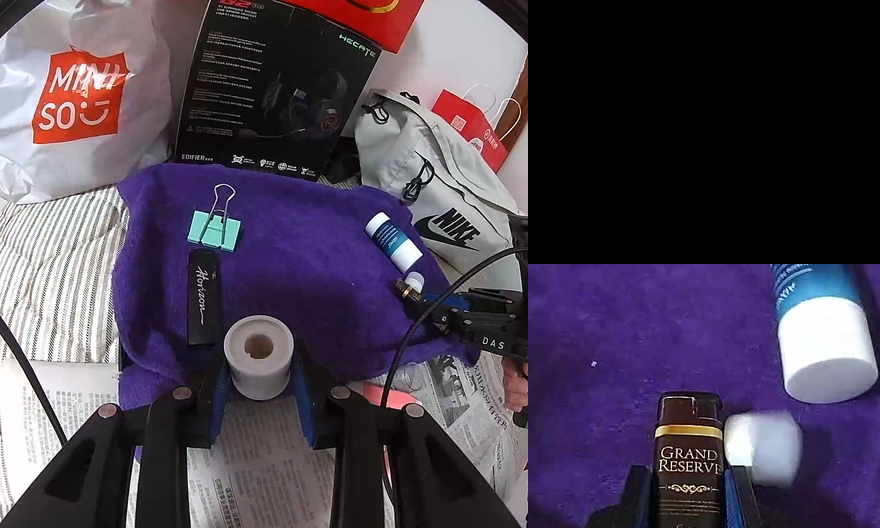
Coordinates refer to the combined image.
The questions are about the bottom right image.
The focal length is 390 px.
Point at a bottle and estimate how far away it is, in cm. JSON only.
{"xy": [819, 322], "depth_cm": 13.2}
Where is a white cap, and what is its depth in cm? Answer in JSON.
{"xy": [765, 448], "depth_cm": 12.3}
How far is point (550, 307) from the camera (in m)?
0.20
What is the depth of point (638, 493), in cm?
10.3
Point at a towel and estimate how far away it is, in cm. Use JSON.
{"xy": [617, 328], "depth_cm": 18.2}
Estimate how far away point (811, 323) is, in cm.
13.3
